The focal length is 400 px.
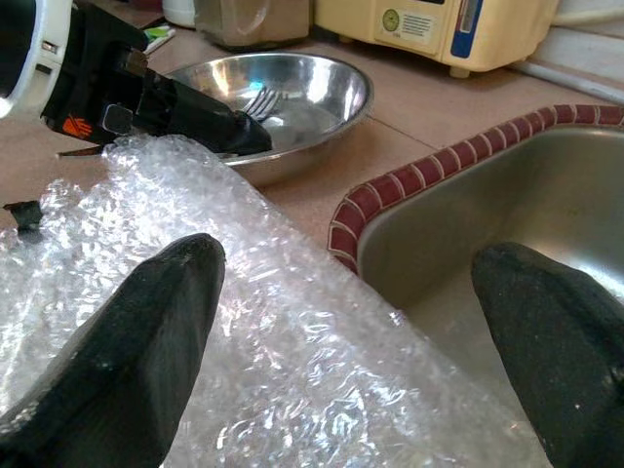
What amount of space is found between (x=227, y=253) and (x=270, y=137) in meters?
0.134

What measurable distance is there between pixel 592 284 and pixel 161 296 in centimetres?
7.8

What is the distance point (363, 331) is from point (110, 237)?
0.324ft

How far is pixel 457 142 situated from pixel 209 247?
23.8 centimetres

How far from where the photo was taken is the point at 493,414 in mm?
86

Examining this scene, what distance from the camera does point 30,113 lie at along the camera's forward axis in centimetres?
16.0

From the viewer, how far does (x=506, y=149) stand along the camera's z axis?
29.4cm

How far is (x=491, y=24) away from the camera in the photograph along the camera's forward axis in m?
0.309

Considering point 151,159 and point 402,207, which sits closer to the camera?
point 151,159

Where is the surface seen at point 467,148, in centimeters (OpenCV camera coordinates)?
(11.1, -5.7, 27.3)

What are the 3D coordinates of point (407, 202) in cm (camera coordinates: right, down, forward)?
(5.9, -1.6, 23.8)

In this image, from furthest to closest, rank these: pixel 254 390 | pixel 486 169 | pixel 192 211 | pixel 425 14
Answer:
pixel 425 14 → pixel 486 169 → pixel 192 211 → pixel 254 390

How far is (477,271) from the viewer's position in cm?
9.8

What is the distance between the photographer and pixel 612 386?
0.189ft

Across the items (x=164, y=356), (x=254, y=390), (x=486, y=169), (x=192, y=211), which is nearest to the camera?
(x=164, y=356)

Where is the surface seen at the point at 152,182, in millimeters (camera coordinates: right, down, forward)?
(-63, -18, 153)

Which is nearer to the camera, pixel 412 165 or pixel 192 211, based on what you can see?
pixel 192 211

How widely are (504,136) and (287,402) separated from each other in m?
0.277

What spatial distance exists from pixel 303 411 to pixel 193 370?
0.029 m

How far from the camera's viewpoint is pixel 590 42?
386mm

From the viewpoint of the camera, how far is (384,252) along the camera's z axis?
0.238 metres

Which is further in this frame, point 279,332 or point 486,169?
point 486,169

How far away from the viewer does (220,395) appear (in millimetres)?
95
